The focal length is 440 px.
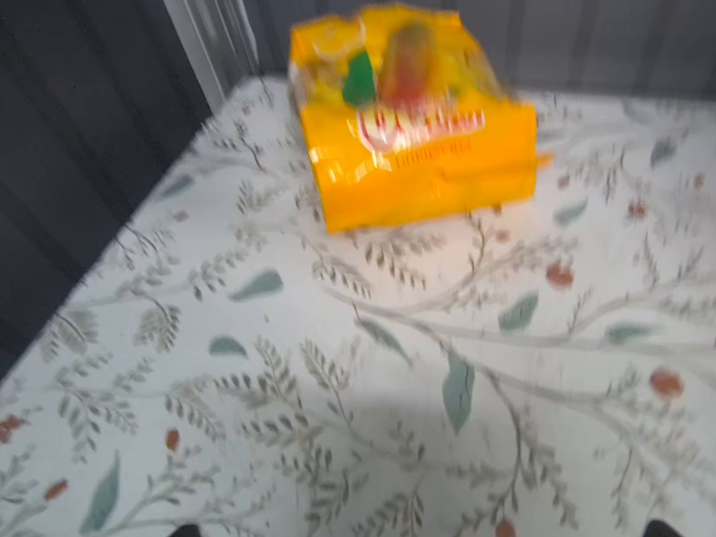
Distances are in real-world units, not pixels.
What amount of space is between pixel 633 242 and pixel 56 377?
325mm

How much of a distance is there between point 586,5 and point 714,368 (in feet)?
0.921

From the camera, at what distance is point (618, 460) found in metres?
0.168

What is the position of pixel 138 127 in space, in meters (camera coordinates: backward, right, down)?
(-0.378, -0.167, -0.101)

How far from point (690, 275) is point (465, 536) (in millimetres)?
180

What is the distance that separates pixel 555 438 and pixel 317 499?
107 millimetres

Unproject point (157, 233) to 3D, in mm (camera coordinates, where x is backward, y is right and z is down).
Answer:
(-310, -127, -20)

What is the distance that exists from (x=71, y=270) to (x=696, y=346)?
39.2cm

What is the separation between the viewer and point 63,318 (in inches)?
10.82

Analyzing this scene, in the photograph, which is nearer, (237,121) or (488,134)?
(488,134)

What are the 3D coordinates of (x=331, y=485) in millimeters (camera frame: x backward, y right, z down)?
(-187, -10, 88)

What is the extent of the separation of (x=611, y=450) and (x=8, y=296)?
0.348 meters

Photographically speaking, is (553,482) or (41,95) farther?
(41,95)

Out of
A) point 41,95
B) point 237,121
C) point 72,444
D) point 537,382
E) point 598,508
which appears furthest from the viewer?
point 237,121

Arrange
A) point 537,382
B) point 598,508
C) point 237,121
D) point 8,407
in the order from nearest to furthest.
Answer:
point 598,508 < point 537,382 < point 8,407 < point 237,121

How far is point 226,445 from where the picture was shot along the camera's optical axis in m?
0.208

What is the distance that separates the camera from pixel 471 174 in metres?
0.244

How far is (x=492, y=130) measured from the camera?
23.7 cm

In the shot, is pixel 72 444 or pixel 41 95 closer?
pixel 72 444

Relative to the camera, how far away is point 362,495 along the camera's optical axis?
18.2cm

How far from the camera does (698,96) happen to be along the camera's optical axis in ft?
1.138

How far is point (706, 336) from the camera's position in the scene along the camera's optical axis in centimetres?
19.5

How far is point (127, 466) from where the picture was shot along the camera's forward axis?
0.690 ft
